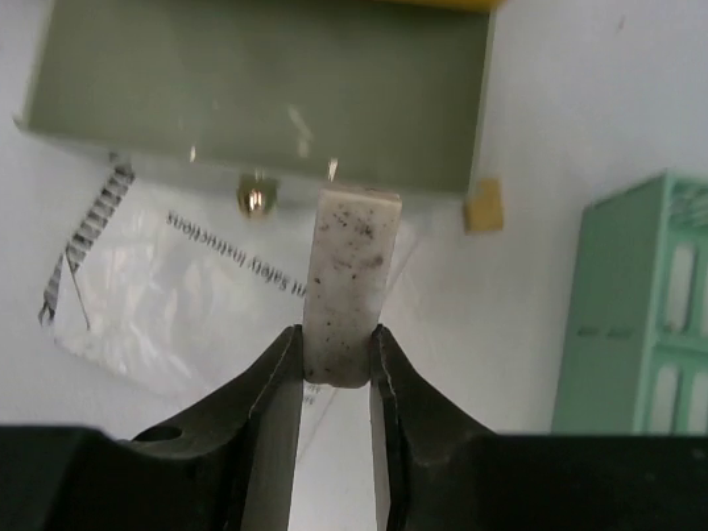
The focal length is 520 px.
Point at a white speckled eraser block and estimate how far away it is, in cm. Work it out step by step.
Position in the image: (351, 279)
Opposite edges: (308, 280), (384, 293)
Size in the image = √((384 − 308)² + (293 − 280)²) = 77 px
True size ≈ 2.1 cm
Depth = focal length × true size / size in the image = 520 × 2.1 / 77 = 14.2 cm
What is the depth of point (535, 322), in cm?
33.3
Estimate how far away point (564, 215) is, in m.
0.338
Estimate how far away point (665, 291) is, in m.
0.332
